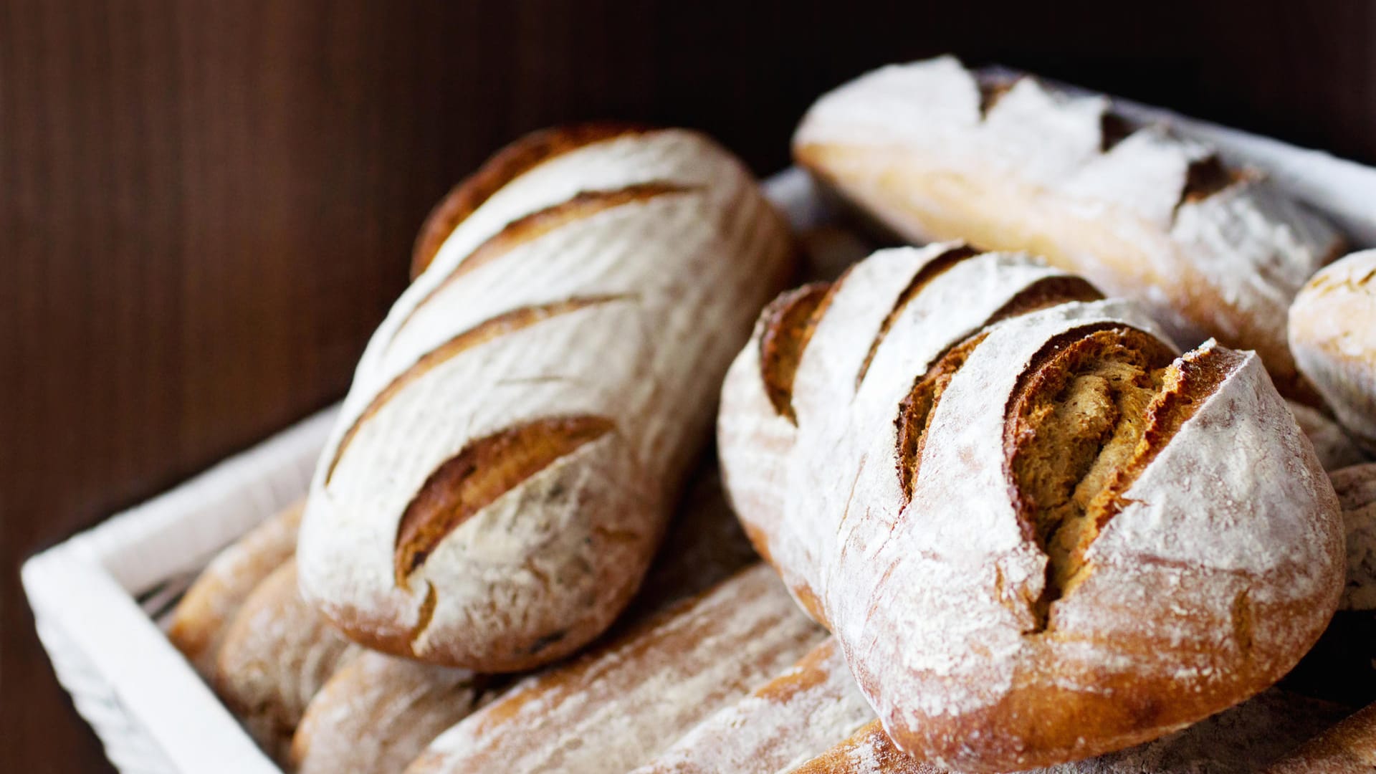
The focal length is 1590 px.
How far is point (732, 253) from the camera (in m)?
0.616
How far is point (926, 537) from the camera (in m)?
0.423
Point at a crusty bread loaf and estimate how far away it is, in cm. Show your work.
Pixel: (1027, 504)
Endpoints: (729, 372), (1313, 636)
Span in the image = √((1313 − 729)² + (636 − 372)²) = 641 px
True span ≈ 17.0 cm
Depth = focal length × true span ÷ span in the image = 1590 × 17.0 ÷ 641 = 42.2 cm
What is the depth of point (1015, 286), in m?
0.496
